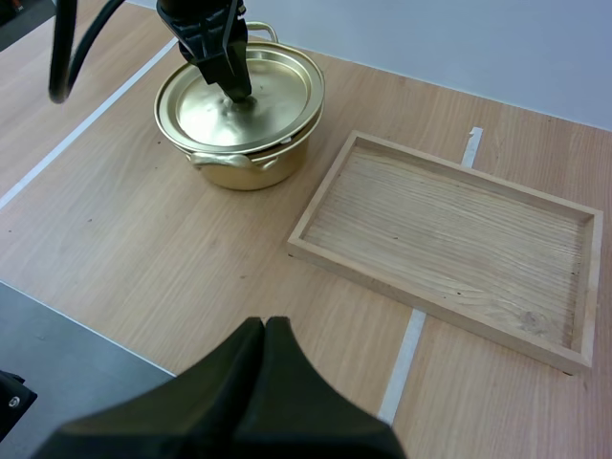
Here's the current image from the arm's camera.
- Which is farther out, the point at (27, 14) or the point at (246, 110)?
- the point at (27, 14)
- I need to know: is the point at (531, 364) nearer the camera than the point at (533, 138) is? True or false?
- true
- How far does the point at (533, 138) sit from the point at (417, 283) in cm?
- around 25.2 centimetres
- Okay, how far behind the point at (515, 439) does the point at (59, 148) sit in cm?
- around 16.5 centimetres
